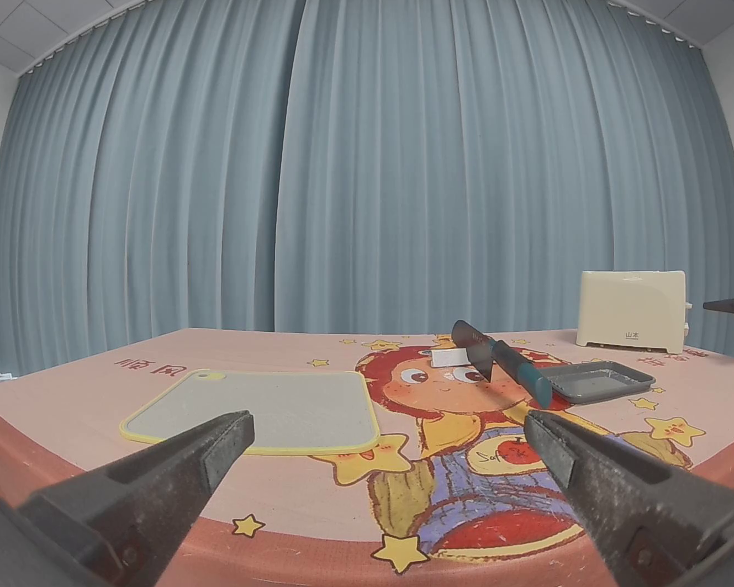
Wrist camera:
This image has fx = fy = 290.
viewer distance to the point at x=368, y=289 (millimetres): 1206
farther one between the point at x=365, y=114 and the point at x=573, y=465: point at x=365, y=114
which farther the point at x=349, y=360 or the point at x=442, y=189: point at x=442, y=189
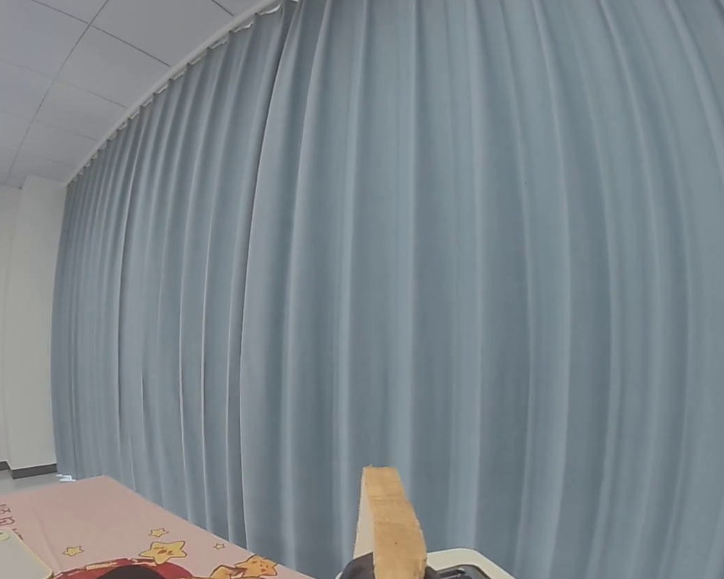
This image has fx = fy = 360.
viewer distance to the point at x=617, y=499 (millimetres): 603
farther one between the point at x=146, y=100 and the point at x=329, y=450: point at x=146, y=100
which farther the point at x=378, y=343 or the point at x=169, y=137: point at x=169, y=137
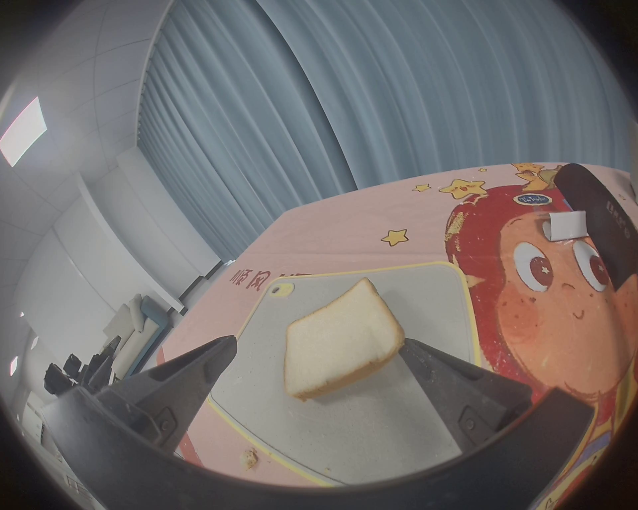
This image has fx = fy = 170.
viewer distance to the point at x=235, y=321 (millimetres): 243
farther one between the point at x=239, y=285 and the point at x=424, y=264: point at x=239, y=285
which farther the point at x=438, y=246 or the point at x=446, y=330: point at x=438, y=246
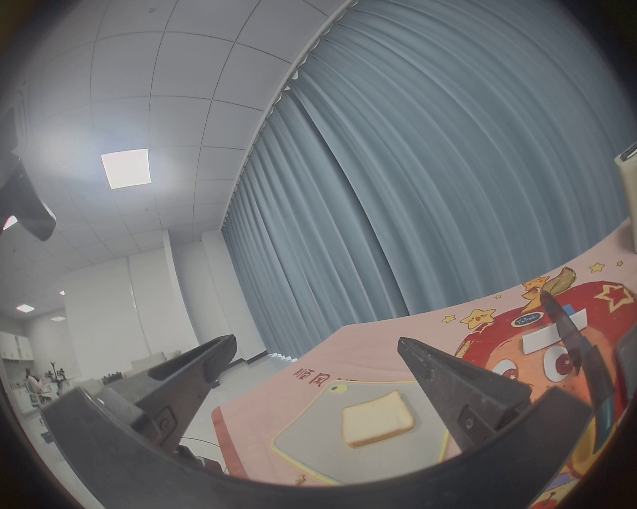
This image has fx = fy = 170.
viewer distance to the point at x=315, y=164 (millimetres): 1288
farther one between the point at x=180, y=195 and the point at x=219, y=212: point at x=219, y=212
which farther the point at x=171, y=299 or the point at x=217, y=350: point at x=171, y=299
